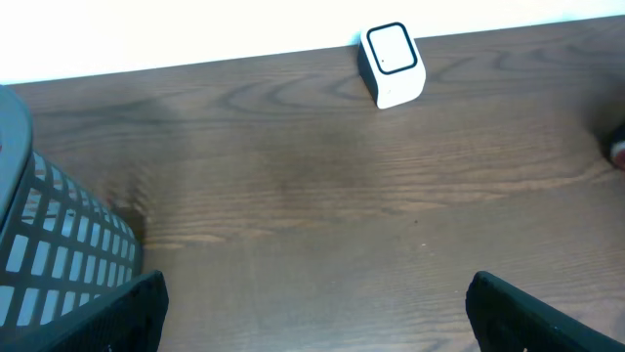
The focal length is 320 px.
Question: the white barcode scanner at [392, 67], width
A rough figure will do. Write numbers in words.
Answer: One hundred three millimetres

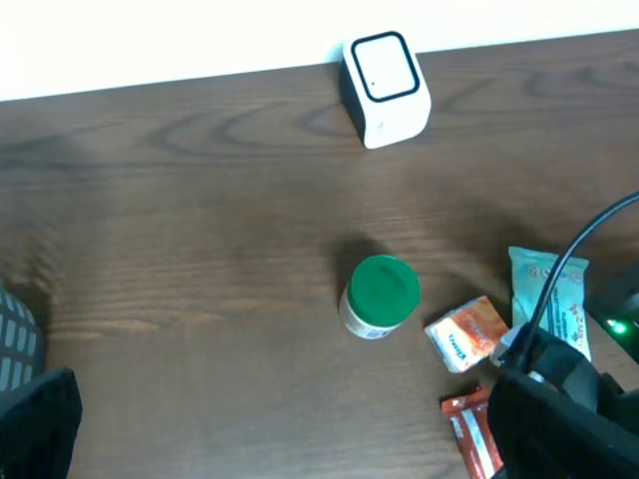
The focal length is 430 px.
Question: the orange packet at [466, 333], width
A rough figure will do. Write numbers in words.
Answer: Seventy-three millimetres

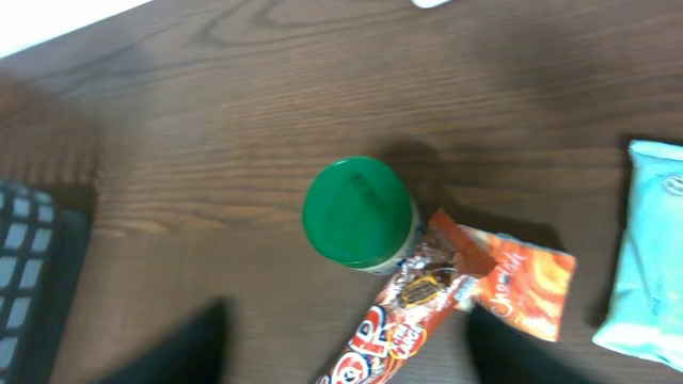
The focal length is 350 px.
Question: the green-lidded jar at [361, 214], width
A rough figure will do. Write numbers in words.
Answer: Seventy-seven millimetres

